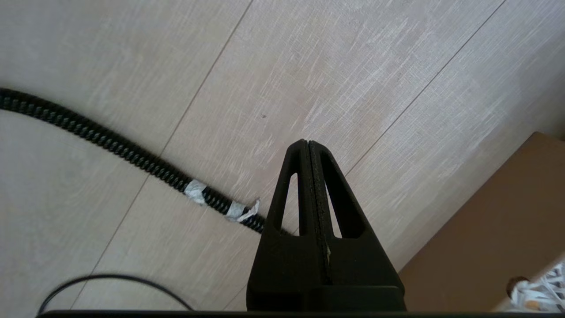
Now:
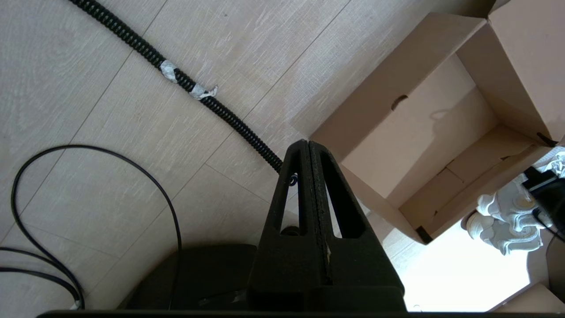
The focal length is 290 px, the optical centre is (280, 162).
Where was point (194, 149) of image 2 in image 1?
[236, 268]
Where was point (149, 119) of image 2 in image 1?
[178, 241]
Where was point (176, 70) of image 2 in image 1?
[206, 190]
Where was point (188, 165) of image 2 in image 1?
[229, 285]
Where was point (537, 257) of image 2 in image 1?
out of view
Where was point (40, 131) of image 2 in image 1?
[59, 264]
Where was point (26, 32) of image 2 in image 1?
[30, 169]
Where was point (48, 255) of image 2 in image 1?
out of view
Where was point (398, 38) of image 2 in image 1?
[511, 110]
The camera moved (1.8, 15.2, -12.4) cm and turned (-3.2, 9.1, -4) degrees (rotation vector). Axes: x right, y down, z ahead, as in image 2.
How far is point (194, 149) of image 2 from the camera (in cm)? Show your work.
Same point in image 1: (236, 268)
Lens distortion: small
Without the rotation = (236, 268) rotated by (3.2, -9.1, 4) degrees = (182, 249)
Shift in y = 249 − 149 = 100 px
Pixels from centre = 249 − 162 = 87 px
Depth = (focal length × move down − pixels from centre × move ahead) / shift = (290 × 15.2 − 87 × (-12.4)) / 100 = (4408 − (-1078.8)) / 100 = 5486.8 / 100 = 54.9 cm
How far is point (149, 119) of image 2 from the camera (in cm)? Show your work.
Same point in image 1: (178, 241)
Lens distortion: small
Without the rotation = (178, 241) rotated by (3.2, -9.1, 4) degrees = (119, 220)
Shift in y = 220 − 119 = 101 px
Pixels from centre = 220 − 162 = 58 px
Depth = (focal length × move down − pixels from centre × move ahead) / shift = (290 × 15.2 − 58 × (-12.4)) / 101 = (4408 − (-719.2)) / 101 = 5127.2 / 101 = 50.8 cm
